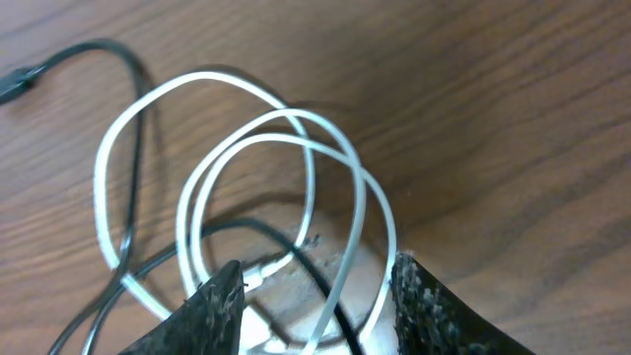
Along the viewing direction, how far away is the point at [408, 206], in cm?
13.7
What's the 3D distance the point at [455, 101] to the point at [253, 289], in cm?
11.1
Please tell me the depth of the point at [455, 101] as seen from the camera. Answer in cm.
13.4
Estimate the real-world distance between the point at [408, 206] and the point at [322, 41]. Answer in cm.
8.6
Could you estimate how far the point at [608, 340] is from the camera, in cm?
11.6
